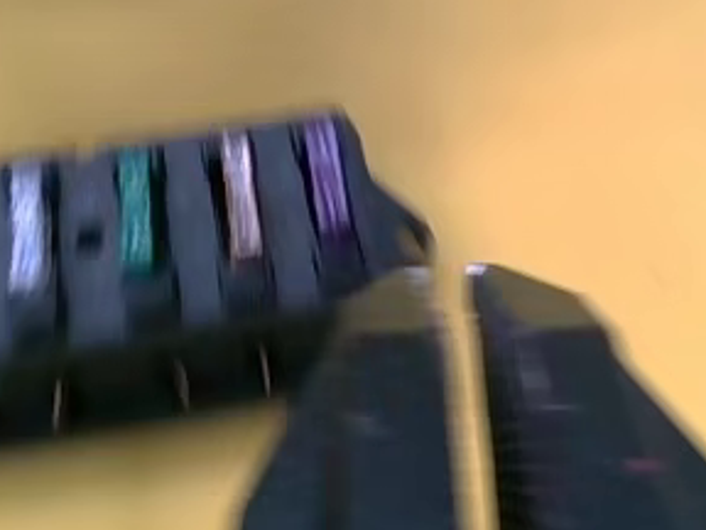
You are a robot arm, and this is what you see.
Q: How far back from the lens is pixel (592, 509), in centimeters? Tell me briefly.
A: Along the camera's viewing axis, pixel (592, 509) is 6.5 cm out.
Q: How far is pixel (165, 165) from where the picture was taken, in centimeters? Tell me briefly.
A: Pixel (165, 165) lies at roughly 15.6 cm from the camera.
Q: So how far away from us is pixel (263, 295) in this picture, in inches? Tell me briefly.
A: The distance between the lens and pixel (263, 295) is 5.8 in.
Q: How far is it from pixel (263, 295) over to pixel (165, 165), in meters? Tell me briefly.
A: Pixel (165, 165) lies at a distance from pixel (263, 295) of about 0.028 m.
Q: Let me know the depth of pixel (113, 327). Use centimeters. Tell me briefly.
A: Relative to the camera, pixel (113, 327) sits at a depth of 14.5 cm.
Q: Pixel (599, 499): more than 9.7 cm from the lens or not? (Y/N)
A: N
